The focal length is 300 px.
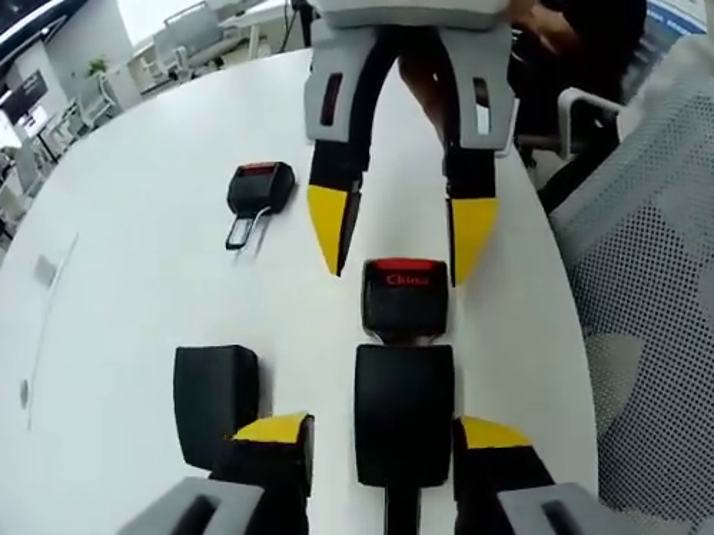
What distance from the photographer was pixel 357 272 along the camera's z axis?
0.208 metres

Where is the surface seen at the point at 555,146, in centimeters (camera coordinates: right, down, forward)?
(55.6, -34.8, 67.2)

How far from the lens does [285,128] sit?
32.1 centimetres

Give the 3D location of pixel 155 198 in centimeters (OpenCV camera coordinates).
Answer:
(-23.7, -8.1, 29.1)

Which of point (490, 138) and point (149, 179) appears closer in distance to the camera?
point (490, 138)

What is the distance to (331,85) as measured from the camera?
5.23 inches

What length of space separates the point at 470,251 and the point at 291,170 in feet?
0.576

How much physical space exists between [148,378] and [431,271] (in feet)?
0.719

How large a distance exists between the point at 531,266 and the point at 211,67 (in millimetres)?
2917

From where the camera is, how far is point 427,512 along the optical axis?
0.405 feet

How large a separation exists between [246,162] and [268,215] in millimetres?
93

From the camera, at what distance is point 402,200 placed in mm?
238

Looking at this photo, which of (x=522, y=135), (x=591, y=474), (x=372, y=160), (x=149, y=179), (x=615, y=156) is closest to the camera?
(x=591, y=474)

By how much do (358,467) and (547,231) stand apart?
0.217m

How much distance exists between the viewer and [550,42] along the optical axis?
53.9 cm

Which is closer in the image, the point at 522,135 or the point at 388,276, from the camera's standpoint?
the point at 388,276

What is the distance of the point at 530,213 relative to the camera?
21.9 centimetres

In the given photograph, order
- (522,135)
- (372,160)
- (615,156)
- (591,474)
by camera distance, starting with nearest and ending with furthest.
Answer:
(591,474), (615,156), (372,160), (522,135)

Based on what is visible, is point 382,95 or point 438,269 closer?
point 438,269

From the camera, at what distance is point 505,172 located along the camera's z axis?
247mm

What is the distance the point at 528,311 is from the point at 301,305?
154 mm

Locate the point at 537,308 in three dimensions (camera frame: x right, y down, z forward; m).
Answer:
(0.122, 0.028, 0.178)

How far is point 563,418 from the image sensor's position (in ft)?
0.451
